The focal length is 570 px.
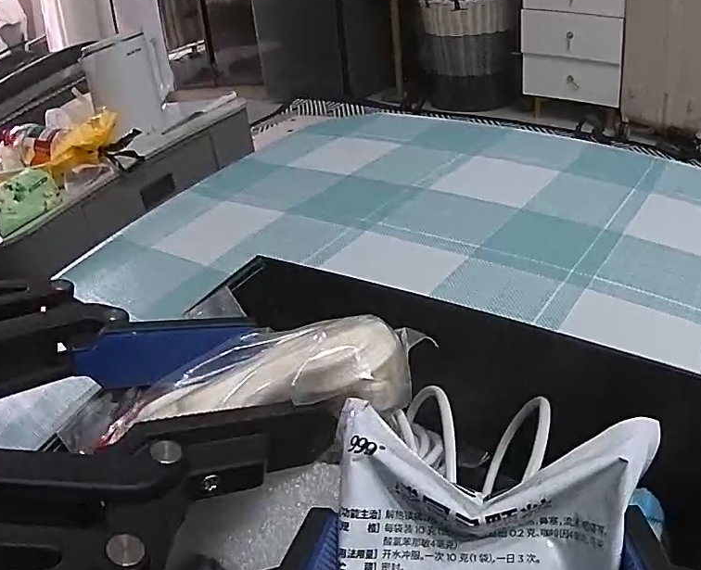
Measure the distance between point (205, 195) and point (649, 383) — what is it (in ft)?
1.354

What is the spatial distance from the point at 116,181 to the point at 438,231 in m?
0.743

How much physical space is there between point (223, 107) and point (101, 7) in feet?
9.039

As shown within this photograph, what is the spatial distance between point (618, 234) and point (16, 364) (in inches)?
13.07

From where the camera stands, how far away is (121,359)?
6.03 inches

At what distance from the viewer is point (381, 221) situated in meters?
0.385

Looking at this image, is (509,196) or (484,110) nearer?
(509,196)

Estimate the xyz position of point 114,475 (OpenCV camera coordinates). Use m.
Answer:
(-0.048, 0.034, 0.101)

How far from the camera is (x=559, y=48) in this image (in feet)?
5.498

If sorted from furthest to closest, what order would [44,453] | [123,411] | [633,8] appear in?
[633,8] → [123,411] → [44,453]

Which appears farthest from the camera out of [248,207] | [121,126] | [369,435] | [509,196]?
[121,126]

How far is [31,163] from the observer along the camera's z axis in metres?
0.932

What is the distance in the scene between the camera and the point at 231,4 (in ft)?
8.575

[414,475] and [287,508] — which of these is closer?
[414,475]

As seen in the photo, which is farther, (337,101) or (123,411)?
(337,101)

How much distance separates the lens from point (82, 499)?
9.6 centimetres

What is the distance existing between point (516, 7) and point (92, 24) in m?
2.688

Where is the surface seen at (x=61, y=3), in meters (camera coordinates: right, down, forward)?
(-1.884, -1.805, 2.926)

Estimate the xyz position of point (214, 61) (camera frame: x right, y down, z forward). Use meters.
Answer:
(-0.792, -1.242, 2.938)

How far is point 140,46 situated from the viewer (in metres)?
1.028

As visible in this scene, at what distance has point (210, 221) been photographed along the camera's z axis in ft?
1.414

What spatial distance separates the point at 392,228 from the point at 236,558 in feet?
0.884

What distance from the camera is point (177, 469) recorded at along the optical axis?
0.355ft
